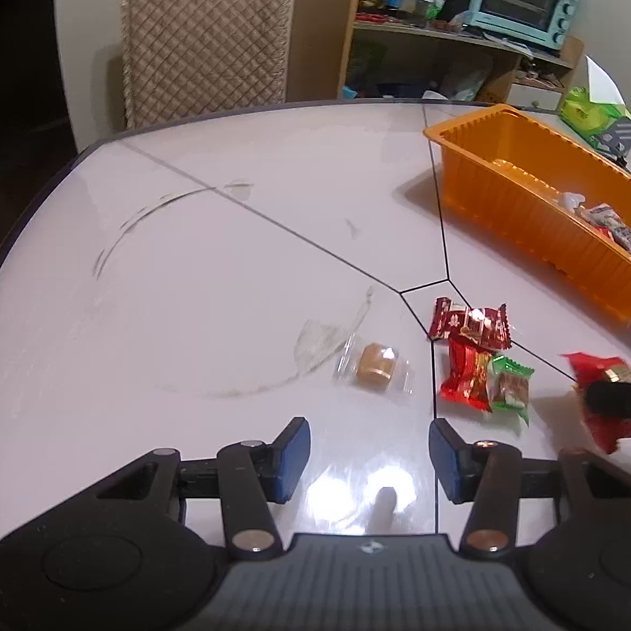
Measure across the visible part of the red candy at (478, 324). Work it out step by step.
Actual span: about 5.3 cm
Endpoints: (432, 319), (508, 328)
Span in the image = sqrt((508 - 432)^2 + (328 - 319)^2) = 77 px
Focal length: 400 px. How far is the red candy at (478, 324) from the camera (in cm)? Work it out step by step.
Depth = focal length * actual span / span in the image = 400 * 5.3 / 77 = 27.5 cm
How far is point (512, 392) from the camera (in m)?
0.230
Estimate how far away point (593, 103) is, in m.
0.574
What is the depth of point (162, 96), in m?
0.796
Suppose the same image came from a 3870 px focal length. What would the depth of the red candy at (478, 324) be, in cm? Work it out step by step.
Depth = focal length * actual span / span in the image = 3870 * 5.3 / 77 = 266.4 cm
